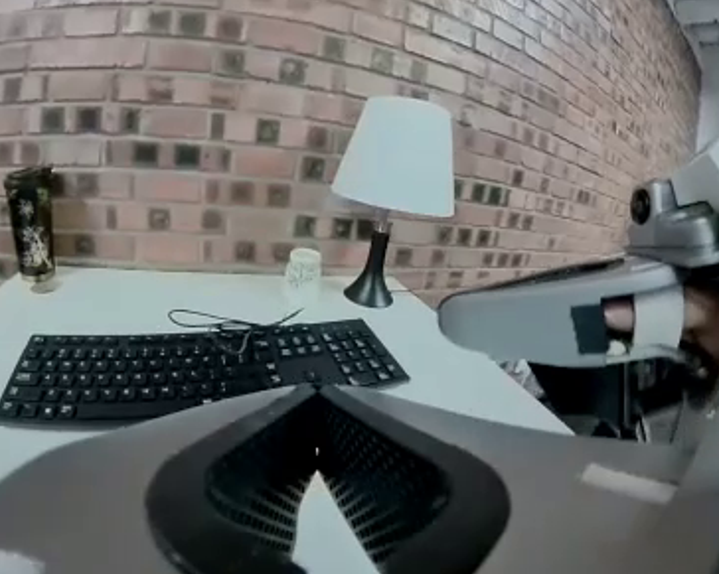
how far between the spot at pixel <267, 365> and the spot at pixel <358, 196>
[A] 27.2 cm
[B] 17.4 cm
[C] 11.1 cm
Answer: [A] 27.2 cm
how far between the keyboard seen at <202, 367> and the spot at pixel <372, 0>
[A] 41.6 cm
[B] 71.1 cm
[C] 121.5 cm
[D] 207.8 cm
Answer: [B] 71.1 cm
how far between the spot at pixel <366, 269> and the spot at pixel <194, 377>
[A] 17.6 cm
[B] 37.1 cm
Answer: [B] 37.1 cm
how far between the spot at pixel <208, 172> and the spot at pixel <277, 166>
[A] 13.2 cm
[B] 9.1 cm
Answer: [A] 13.2 cm
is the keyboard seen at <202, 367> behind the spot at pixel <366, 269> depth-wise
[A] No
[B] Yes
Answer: [A] No
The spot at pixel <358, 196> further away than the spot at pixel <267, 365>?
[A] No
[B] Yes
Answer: [B] Yes
